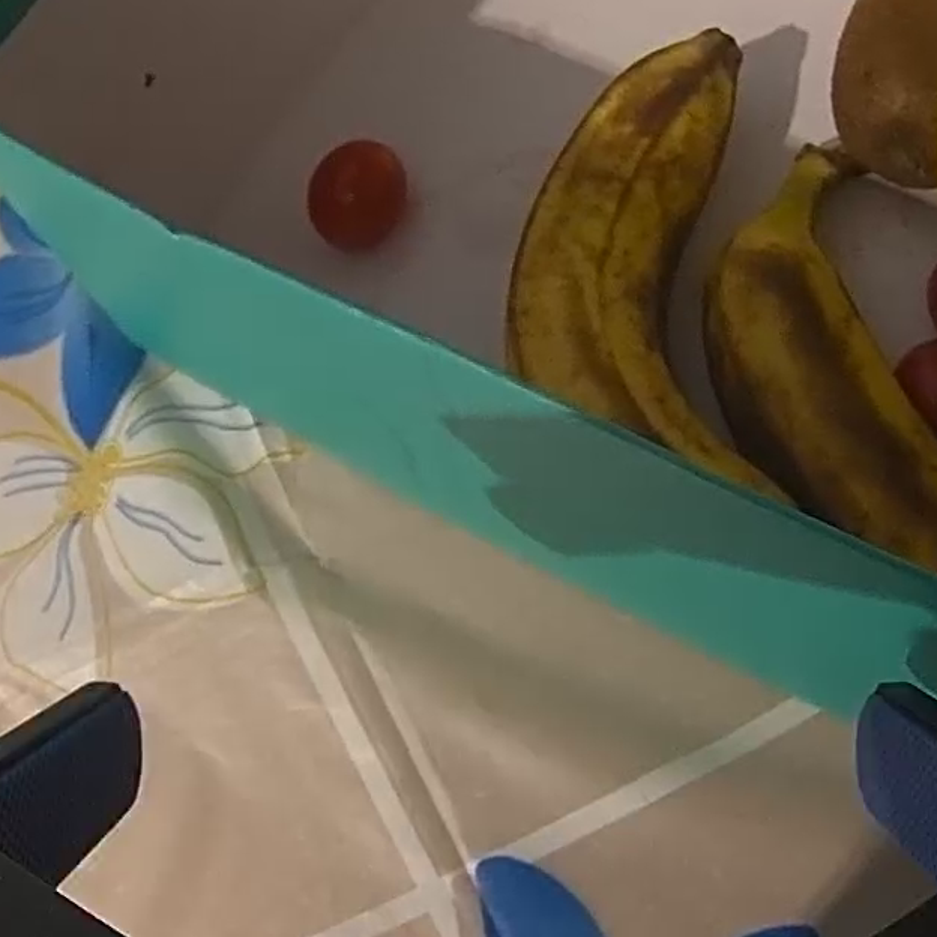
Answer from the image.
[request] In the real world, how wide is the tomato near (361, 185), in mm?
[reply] 28 mm or so.
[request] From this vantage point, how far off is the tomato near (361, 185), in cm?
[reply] Its depth is about 27.3 cm.
